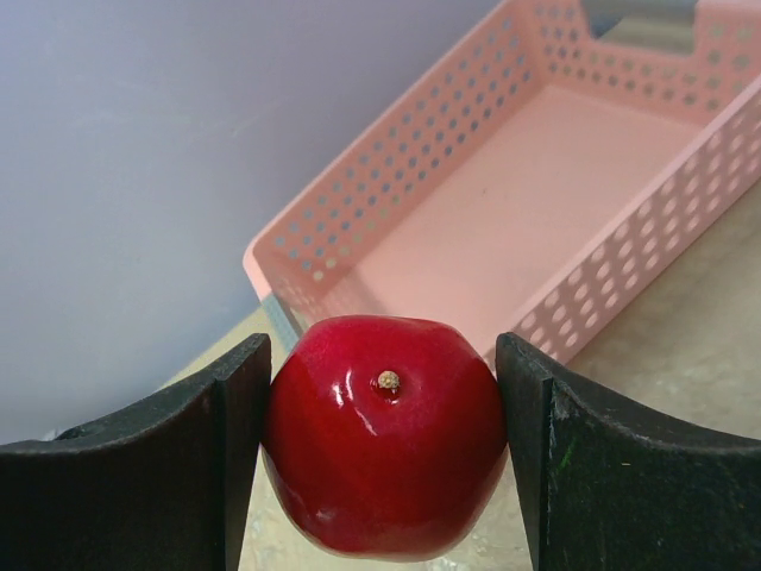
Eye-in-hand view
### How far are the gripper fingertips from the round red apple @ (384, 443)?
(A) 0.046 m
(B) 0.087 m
(A) 0.046 m

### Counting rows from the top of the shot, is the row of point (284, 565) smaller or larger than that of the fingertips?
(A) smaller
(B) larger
(B) larger

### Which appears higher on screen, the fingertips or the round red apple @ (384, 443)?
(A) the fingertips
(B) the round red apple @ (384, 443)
(A) the fingertips

